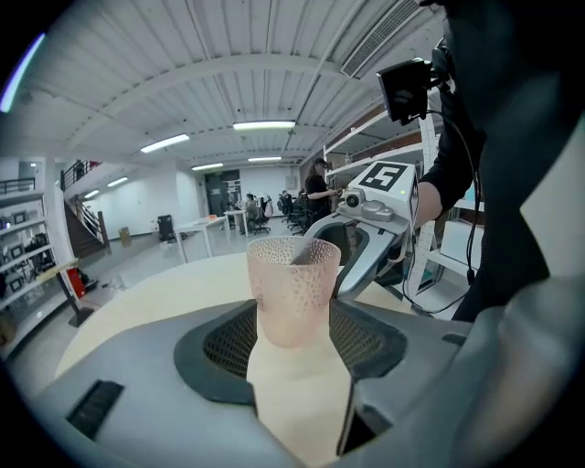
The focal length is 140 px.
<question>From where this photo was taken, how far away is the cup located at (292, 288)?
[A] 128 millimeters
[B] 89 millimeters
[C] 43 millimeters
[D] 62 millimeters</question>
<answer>B</answer>
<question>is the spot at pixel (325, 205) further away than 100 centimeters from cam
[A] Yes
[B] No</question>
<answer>A</answer>
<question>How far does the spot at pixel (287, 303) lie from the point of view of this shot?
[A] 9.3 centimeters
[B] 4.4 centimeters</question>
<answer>A</answer>
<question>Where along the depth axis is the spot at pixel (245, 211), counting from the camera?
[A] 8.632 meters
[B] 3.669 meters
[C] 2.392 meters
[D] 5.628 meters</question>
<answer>B</answer>
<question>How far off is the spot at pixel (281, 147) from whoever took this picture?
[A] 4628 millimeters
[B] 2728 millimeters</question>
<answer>A</answer>
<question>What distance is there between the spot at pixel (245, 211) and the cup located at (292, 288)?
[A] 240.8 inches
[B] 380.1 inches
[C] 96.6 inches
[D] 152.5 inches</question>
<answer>D</answer>
